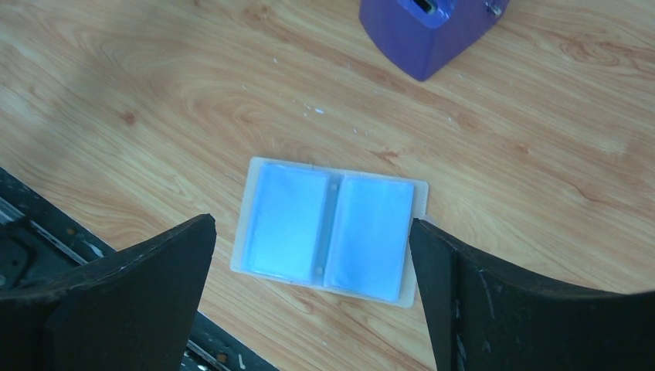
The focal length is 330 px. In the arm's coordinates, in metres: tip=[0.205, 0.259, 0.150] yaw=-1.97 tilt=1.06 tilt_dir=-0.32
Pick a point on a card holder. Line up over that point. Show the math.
Card holder: at (326, 216)
Spot straight below the gripper: (341, 232)
Gap right in the picture: about -0.013 m
Gap up in the picture: about 0.014 m
Picture right, in the arm's axes = (cos(yaw), sin(yaw)) = (cos(-1.97), sin(-1.97)) = (-0.389, -0.921)
Picture up, in the arm's axes = (-sin(yaw), cos(yaw)) = (0.921, -0.389)
Move = gap right * picture right + gap up * picture up = -0.013 * (-0.389, -0.921) + 0.014 * (0.921, -0.389) = (0.018, 0.007) m
Target = tip + move = (0.205, 0.259) + (0.018, 0.007) = (0.223, 0.266) m
Length of the move = sqrt(0.018^2 + 0.007^2) = 0.019 m
Lined up before the move (within 0.02 m)? 0.019 < 0.02, so yes
